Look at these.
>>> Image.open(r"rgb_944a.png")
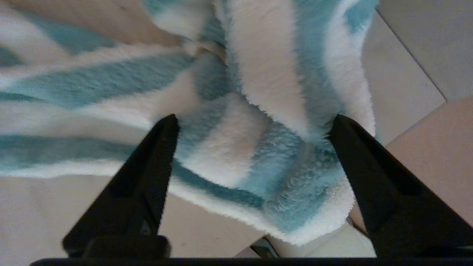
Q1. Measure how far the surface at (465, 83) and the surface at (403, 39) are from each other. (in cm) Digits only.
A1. 6

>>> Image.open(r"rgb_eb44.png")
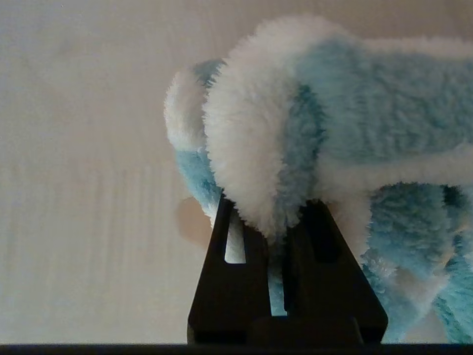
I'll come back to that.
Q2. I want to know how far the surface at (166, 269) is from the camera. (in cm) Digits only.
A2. 26

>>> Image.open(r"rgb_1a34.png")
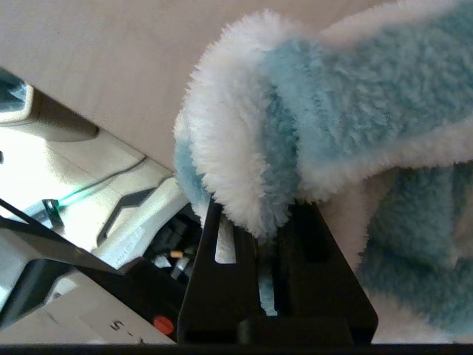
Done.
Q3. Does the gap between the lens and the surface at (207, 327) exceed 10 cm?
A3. No.

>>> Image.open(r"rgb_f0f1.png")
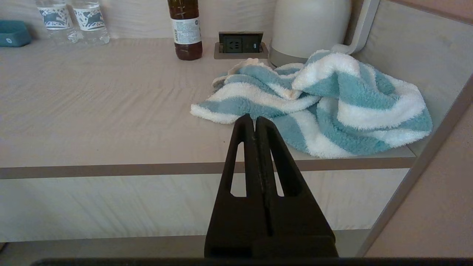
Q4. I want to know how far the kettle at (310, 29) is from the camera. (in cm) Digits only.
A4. 42

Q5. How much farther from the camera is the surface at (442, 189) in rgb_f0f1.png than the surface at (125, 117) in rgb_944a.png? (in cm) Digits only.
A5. 13

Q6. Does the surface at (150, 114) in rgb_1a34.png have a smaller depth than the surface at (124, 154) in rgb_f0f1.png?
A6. Yes.

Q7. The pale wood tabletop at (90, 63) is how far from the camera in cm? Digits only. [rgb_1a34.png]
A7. 21

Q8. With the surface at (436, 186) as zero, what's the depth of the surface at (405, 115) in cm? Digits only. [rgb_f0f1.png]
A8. -5

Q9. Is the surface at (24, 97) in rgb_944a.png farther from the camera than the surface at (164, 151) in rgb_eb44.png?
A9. No.

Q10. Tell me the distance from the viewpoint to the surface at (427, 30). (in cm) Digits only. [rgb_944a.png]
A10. 17

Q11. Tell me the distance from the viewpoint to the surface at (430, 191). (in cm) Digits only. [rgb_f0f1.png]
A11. 31

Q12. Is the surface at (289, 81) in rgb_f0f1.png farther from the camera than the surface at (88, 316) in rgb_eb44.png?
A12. Yes.

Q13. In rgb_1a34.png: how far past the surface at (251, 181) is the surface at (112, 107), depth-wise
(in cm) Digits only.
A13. 12

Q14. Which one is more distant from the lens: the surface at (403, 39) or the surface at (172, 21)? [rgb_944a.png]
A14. surface at (403, 39)

